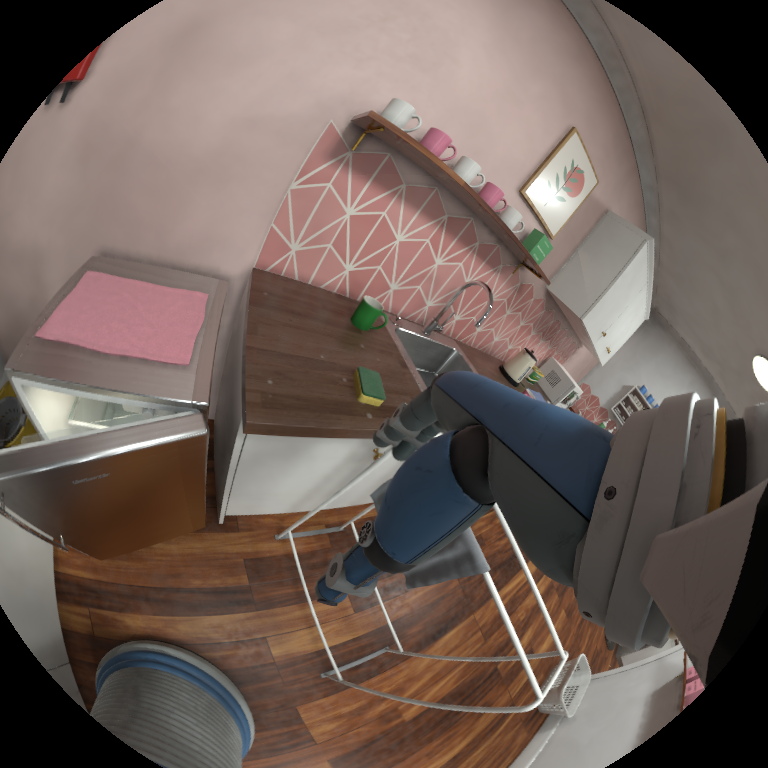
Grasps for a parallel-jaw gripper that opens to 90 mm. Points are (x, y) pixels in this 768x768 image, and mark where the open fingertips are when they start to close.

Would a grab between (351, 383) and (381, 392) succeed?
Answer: Yes

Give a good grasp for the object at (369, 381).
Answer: [[353, 391], [382, 406]]

